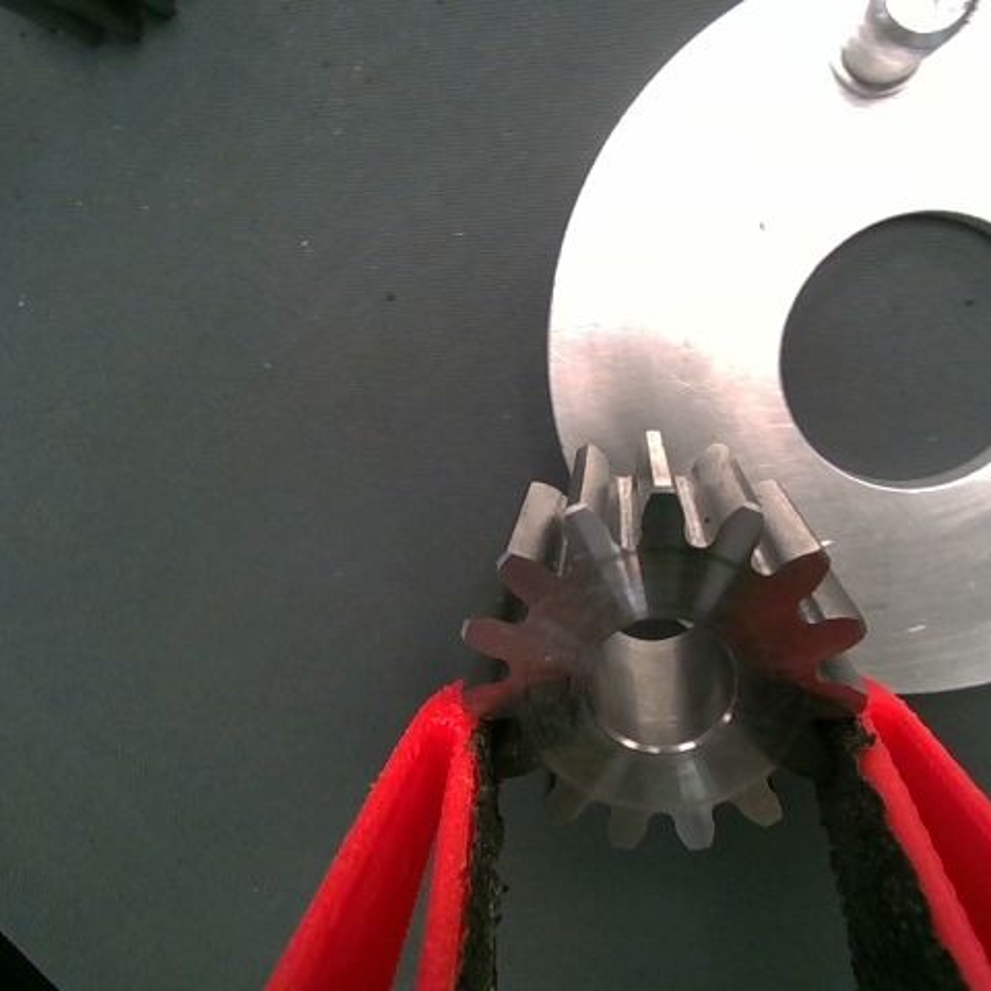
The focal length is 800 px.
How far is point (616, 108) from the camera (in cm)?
14.2
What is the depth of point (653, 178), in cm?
13.8
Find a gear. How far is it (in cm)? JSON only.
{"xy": [634, 556], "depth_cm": 7.7}
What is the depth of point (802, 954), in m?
0.18
